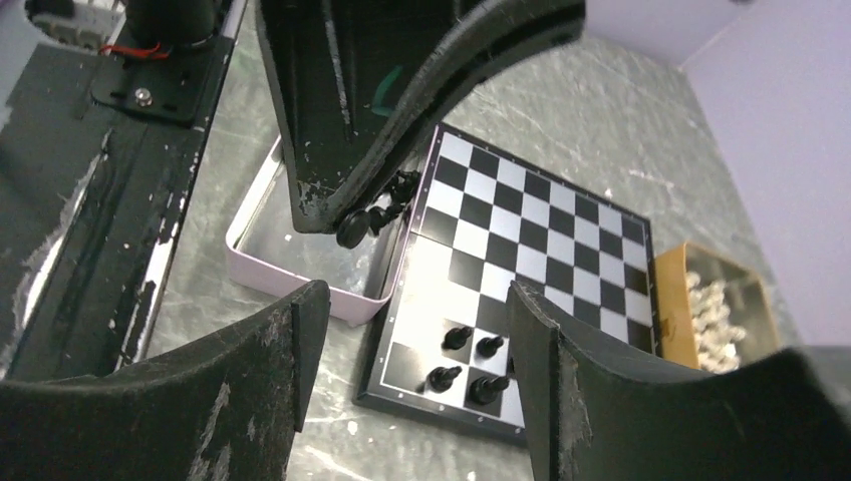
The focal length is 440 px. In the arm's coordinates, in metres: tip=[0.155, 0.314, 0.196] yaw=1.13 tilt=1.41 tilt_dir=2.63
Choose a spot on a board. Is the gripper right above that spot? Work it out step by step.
Board: pixel (509, 224)
Going straight down, the gripper lands at: (314, 390)
Error right in the image ≈ 0.158 m
Error up in the image ≈ 0.162 m
Image right, in the arm's axes = (cos(yaw), sin(yaw)) = (cos(1.13), sin(1.13)) = (0.427, 0.904)
Image up, in the arm's axes = (-sin(yaw), cos(yaw)) = (-0.904, 0.427)
Move = error right × image right + error up × image up = 0.158 × (0.427, 0.904) + 0.162 × (-0.904, 0.427) = (-0.079, 0.212) m
Target = tip + move = (0.155, 0.314) + (-0.079, 0.212) = (0.076, 0.526) m
Distance to move = √((-0.079)² + 0.212²) = 0.226 m
Lined up (within 0.02 m)? 0.226 ≥ 0.02, so no
